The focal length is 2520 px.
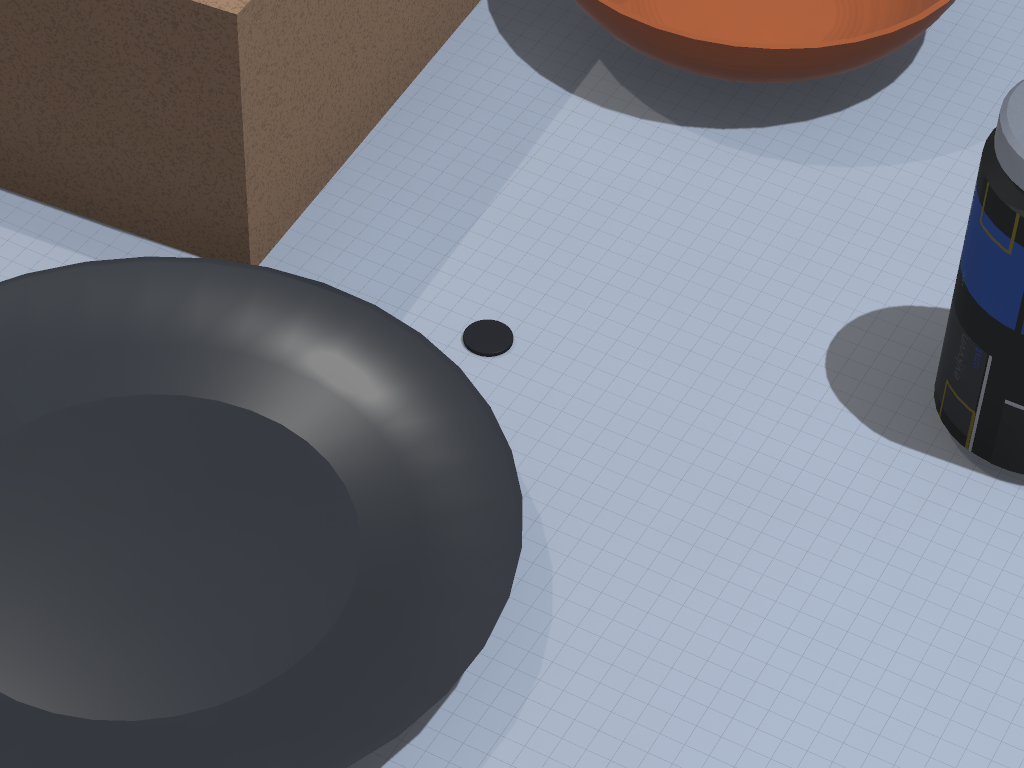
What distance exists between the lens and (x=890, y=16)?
106.9 centimetres

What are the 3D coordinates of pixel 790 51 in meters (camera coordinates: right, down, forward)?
(0.109, -0.130, 0.987)

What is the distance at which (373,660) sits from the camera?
2.645 ft

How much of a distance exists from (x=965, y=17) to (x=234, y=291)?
14.34 inches

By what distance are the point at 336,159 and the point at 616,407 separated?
0.553 ft

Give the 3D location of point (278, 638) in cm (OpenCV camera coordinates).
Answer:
(-7.6, 8.3, 82.1)

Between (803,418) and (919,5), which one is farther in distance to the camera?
(919,5)

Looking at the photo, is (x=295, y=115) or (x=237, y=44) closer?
(x=237, y=44)

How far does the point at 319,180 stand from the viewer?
0.99m

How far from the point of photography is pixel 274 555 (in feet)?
2.78

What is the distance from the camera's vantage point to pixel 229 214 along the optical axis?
93.9 cm

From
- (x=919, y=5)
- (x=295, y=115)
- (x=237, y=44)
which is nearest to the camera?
(x=237, y=44)

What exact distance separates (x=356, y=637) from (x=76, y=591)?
96 mm

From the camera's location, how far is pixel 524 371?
92.1 cm

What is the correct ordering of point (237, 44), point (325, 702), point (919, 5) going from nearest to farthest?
point (325, 702) < point (237, 44) < point (919, 5)

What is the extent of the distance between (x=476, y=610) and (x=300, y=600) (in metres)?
0.06

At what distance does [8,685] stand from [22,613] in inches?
1.19

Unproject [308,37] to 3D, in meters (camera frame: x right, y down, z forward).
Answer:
(-0.075, -0.128, 0.933)

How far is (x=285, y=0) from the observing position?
90.5 cm

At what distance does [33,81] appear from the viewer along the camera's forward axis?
3.082ft

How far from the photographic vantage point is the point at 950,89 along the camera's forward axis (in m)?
1.05

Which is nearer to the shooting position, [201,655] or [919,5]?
[201,655]

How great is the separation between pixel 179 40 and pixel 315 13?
62 millimetres
